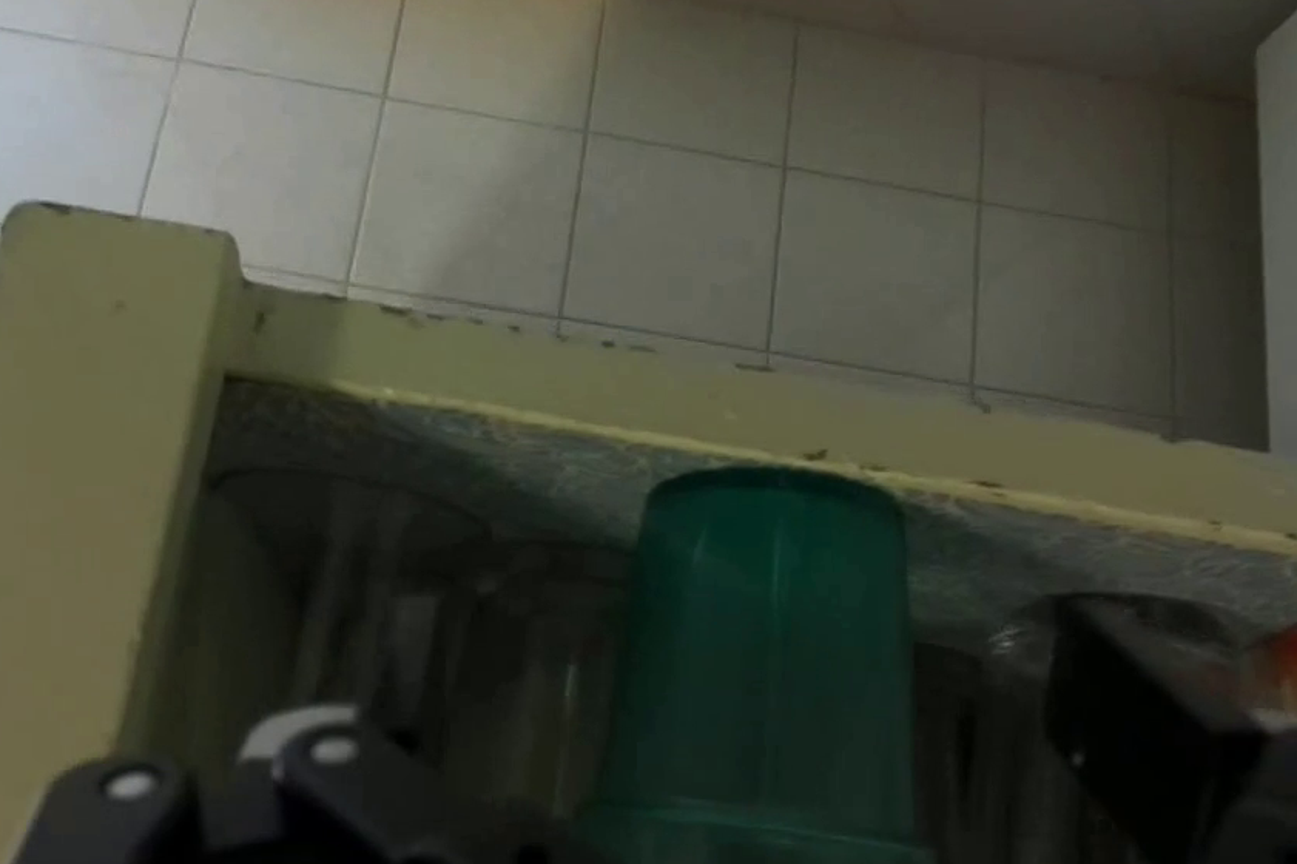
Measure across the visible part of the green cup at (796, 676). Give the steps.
Real size ≈ 6.8 cm
Endpoints: (616, 684), (911, 671)
Size in the image = √((911 - 616)² + (684 - 671)²) = 295 px
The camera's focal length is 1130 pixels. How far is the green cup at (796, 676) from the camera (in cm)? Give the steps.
Depth = focal length × real size / size in the image = 1130 × 6.8 / 295 = 26.0 cm
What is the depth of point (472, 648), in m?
0.353
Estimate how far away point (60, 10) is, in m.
0.589
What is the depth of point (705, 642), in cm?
25.4
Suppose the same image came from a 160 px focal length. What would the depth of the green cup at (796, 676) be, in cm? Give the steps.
Depth = focal length × real size / size in the image = 160 × 6.8 / 295 = 3.7 cm
